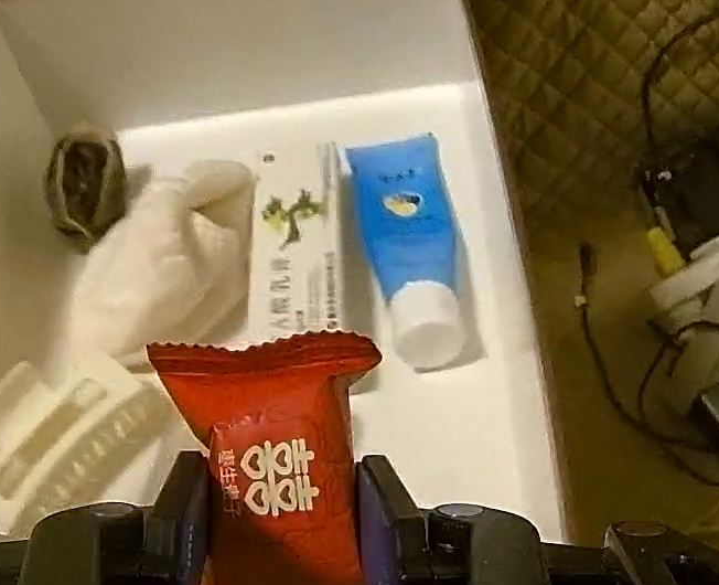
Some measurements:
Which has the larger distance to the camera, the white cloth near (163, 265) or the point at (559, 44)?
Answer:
That would be the point at (559, 44).
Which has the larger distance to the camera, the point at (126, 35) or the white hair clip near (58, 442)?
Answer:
That would be the point at (126, 35).
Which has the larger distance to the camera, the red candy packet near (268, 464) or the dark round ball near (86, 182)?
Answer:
That would be the dark round ball.
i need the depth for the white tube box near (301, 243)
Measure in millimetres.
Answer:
Roughly 358 millimetres from the viewpoint.
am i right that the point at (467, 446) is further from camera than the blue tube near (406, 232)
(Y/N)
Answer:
N
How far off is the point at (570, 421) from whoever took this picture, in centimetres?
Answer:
67.7 centimetres or so.
